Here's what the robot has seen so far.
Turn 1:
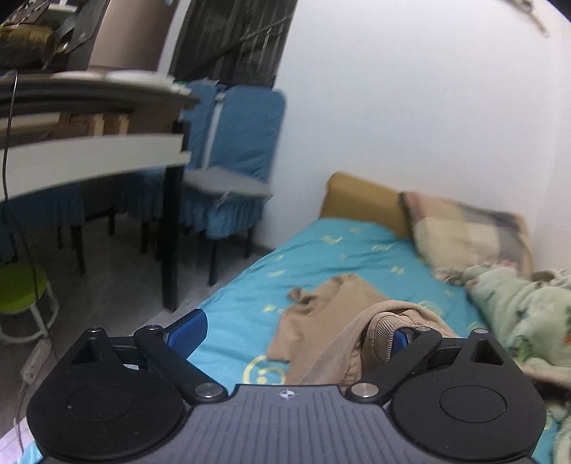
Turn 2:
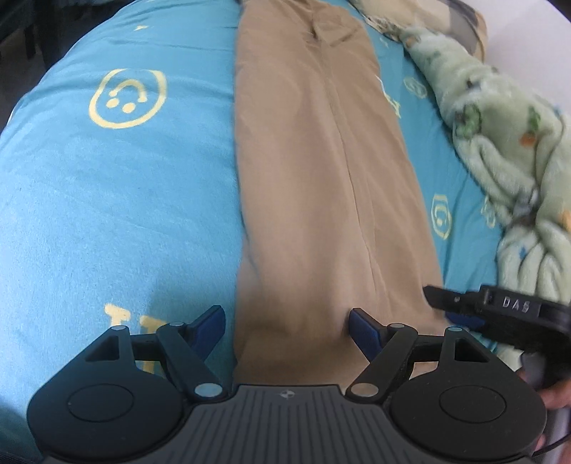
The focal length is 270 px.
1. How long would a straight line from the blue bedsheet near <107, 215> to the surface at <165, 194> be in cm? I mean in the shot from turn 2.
~4.3 cm
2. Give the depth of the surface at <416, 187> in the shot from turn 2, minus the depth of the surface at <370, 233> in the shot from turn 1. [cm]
-72.9 cm
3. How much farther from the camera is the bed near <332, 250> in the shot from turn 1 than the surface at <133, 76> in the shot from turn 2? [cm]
62.2 cm
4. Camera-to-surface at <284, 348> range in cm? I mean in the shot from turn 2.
~14.7 cm
